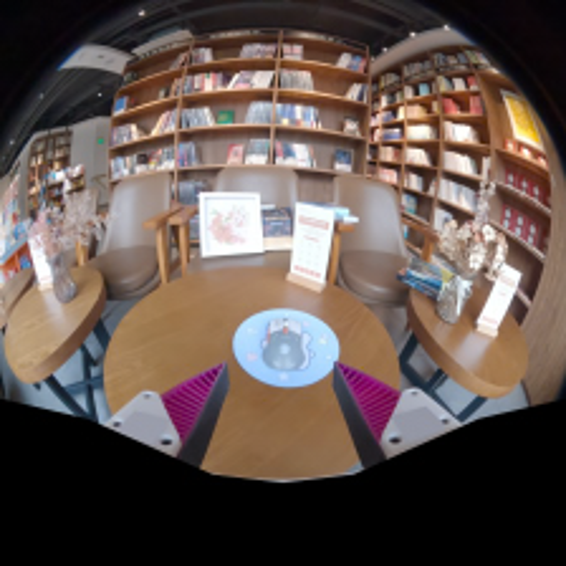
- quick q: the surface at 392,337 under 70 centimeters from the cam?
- no
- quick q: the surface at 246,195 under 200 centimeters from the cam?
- yes
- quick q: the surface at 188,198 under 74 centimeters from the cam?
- no
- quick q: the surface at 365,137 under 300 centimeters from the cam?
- yes
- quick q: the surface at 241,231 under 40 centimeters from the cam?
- no
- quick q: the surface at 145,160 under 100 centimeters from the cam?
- no
